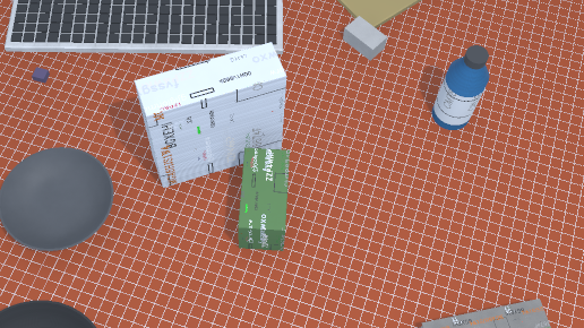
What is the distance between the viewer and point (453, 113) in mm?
1107

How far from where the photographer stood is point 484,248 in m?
1.06

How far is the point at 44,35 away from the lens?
1.17 m

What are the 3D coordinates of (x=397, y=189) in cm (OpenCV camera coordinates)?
(15.1, 3.7, 109.5)

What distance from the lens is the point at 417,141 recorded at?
3.720 ft

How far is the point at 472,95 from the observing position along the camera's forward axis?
3.490ft

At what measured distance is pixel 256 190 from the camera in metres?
1.00

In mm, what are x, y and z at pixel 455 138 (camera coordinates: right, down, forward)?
(242, -38, 1140)

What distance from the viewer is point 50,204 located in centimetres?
105.4

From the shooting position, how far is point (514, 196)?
1.10 meters

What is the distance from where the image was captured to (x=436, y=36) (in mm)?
1226
